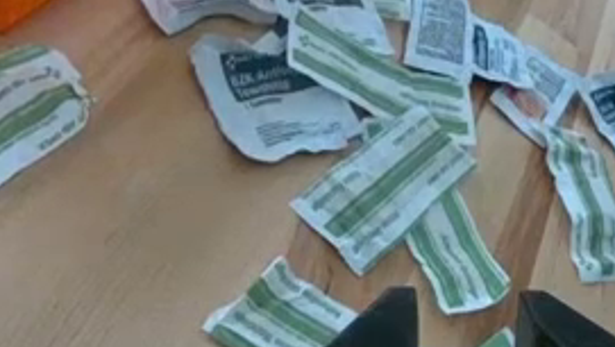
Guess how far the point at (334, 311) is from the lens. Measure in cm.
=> 23 cm
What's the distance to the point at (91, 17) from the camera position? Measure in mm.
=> 266 mm
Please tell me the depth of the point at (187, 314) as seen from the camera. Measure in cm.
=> 21 cm
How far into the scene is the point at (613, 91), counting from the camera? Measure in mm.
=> 373 mm
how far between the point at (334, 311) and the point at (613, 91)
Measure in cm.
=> 23 cm
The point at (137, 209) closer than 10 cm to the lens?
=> nope
